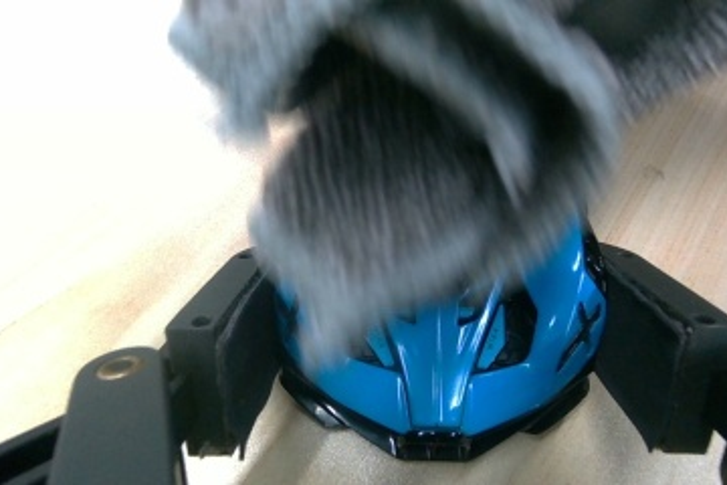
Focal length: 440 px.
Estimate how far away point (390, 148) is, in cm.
5.7
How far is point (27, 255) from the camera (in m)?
0.117
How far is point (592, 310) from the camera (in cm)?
7.7
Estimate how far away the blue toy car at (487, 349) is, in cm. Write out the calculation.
True size ≈ 5.8 cm
Opposite edges: (291, 394), (602, 323)
Size in pixels = √((602 − 291)² + (394 − 323)²) = 319 px
Depth = focal length × true size ÷ size in pixels = 440 × 5.8 ÷ 319 = 8.0 cm
